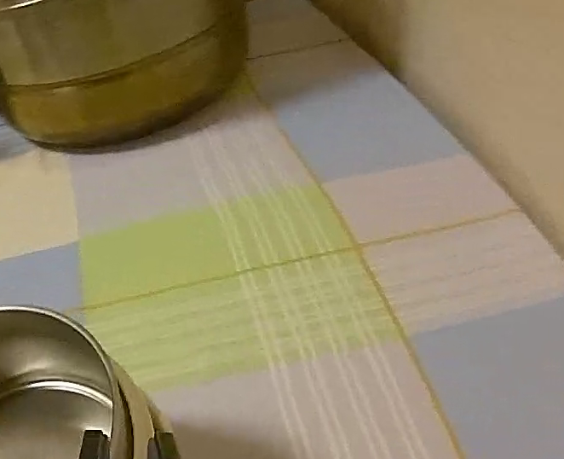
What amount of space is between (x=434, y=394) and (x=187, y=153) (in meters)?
0.286

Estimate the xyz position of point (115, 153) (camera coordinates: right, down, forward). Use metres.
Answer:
(-0.138, -0.066, 0.522)

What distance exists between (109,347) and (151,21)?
0.254 metres

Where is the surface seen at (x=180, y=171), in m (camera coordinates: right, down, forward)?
(-0.078, -0.046, 0.492)

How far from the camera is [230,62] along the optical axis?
543 millimetres

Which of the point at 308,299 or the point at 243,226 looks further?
the point at 243,226

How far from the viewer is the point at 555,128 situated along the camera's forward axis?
1.203ft

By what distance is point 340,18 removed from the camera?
680 millimetres

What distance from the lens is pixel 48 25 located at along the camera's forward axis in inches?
17.60

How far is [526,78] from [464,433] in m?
0.224

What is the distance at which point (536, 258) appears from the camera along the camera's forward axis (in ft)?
1.243

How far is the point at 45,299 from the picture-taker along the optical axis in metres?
0.395

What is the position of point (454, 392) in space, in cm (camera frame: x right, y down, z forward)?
(9.2, 8.0, 31.4)

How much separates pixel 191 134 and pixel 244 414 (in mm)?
281

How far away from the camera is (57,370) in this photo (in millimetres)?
211

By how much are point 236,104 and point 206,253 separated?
0.190 m

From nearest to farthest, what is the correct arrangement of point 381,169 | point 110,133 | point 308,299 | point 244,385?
1. point 244,385
2. point 308,299
3. point 381,169
4. point 110,133

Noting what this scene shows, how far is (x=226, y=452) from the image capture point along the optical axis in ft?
0.980

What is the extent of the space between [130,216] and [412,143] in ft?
0.727

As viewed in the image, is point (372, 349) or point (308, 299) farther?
point (308, 299)

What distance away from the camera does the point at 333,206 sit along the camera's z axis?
436 mm

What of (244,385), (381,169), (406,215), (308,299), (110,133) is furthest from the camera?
(110,133)

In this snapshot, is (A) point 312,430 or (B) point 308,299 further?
(B) point 308,299
